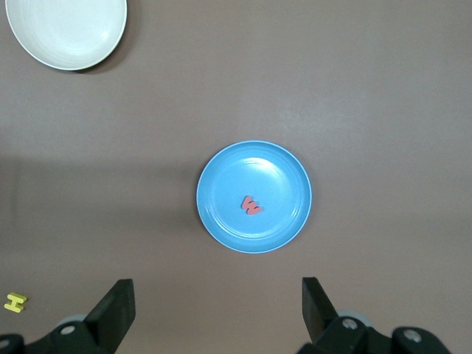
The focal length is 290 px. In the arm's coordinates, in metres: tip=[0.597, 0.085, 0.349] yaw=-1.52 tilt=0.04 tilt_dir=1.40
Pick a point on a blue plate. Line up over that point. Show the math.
Blue plate: at (254, 188)
Where the gripper would land: (238, 191)
Gap right in the picture ≈ 0.030 m
Gap up in the picture ≈ 0.004 m
Picture right, in the arm's axes = (cos(yaw), sin(yaw)) = (cos(-1.52), sin(-1.52)) = (0.051, -0.999)
Picture up, in the arm's axes = (-sin(yaw), cos(yaw)) = (0.999, 0.051)
Move = gap right * picture right + gap up * picture up = 0.030 * (0.051, -0.999) + 0.004 * (0.999, 0.051) = (0.006, -0.030) m
Goal = tip + move = (0.597, 0.085) + (0.006, -0.030) = (0.603, 0.055) m
Length of the move = sqrt(0.006^2 + (-0.030)^2) = 0.031 m
Lined up to begin with (within 0.02 m)? 0.031 >= 0.02, so no
